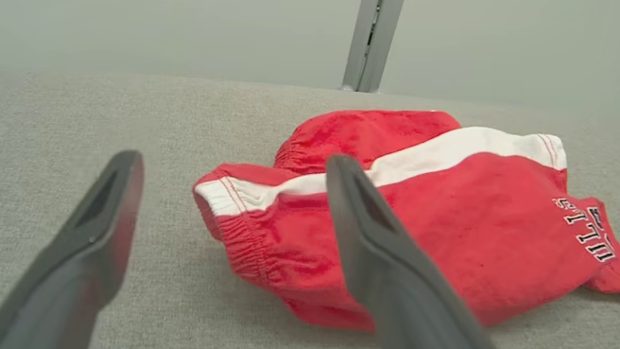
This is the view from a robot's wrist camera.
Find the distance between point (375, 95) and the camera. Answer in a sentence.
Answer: Point (375, 95) is at a depth of 565 mm.
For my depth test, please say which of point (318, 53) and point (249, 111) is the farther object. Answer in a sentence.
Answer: Depth comparison of point (318, 53) and point (249, 111): the farther is point (318, 53).
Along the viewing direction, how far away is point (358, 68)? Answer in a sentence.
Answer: In this image, the depth of point (358, 68) is roughly 917 mm.
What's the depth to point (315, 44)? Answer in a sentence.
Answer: The z-distance from the camera to point (315, 44) is 874 mm.
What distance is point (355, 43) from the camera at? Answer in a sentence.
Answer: The depth of point (355, 43) is 886 mm.
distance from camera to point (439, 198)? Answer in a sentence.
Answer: Relative to the camera, point (439, 198) sits at a depth of 282 mm.
